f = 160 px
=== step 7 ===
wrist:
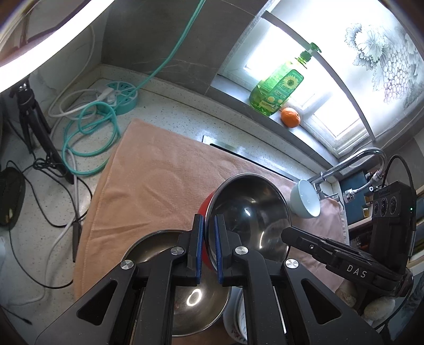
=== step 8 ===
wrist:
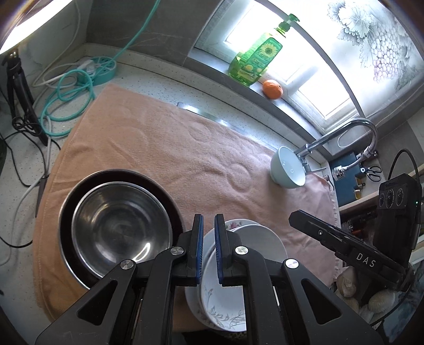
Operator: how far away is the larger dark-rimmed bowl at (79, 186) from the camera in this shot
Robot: Roughly 13.3 centimetres.
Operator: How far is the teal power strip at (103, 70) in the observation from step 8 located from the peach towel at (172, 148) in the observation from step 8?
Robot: Just about 29.9 centimetres.
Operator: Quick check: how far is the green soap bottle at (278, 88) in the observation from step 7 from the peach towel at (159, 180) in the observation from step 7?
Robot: It comes to 39.0 centimetres.
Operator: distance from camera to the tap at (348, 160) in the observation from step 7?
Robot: Maybe 36.4 centimetres.
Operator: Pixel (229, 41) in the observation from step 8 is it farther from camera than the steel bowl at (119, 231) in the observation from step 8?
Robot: Yes
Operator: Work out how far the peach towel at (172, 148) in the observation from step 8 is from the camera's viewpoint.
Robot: About 28.7 centimetres from the camera.
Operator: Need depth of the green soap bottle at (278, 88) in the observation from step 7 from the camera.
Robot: The depth is 37.4 centimetres.
